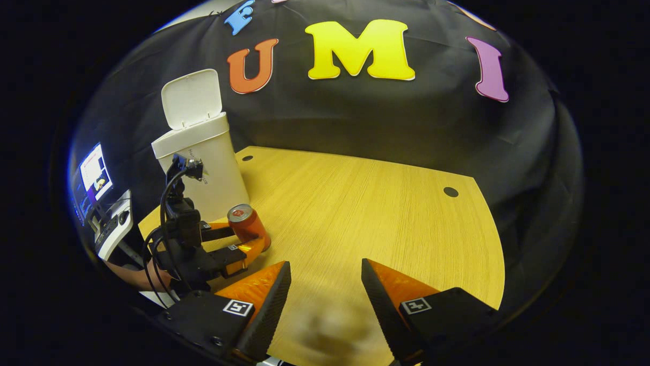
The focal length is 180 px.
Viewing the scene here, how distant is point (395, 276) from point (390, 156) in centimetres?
57.6

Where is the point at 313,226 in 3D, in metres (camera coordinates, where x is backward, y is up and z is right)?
(-0.396, -0.118, -0.028)

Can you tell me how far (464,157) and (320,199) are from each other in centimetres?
56.3

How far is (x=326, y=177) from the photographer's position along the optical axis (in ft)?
1.866

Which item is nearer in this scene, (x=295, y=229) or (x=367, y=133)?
(x=295, y=229)

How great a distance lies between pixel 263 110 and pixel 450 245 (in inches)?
33.34

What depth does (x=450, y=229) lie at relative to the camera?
0.338m

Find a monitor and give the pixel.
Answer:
(93, 177)

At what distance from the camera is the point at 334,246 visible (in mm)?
345

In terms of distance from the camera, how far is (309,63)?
46.7 cm

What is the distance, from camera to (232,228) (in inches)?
10.90

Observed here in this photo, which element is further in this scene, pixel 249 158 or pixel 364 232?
pixel 249 158

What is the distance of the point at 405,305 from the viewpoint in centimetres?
6.3

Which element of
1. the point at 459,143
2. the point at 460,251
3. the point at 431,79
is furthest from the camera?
the point at 459,143

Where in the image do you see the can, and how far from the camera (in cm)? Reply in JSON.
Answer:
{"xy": [248, 224], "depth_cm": 27.7}

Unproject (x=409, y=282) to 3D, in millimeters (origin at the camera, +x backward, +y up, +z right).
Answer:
(-92, -81, 60)

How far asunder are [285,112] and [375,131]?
359 millimetres

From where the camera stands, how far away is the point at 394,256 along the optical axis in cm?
30.6

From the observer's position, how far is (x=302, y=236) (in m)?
0.372

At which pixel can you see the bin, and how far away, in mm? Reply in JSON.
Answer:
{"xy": [205, 160], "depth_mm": 308}
